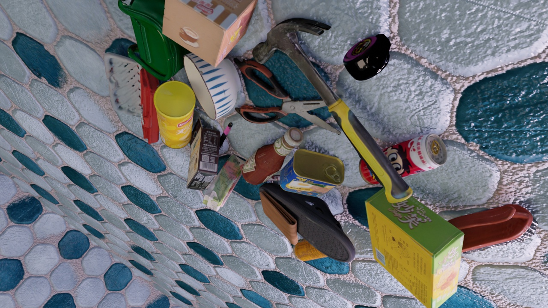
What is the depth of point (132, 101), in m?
0.807
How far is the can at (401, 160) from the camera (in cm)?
62.5
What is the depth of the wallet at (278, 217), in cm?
88.7
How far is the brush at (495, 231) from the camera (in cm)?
64.2
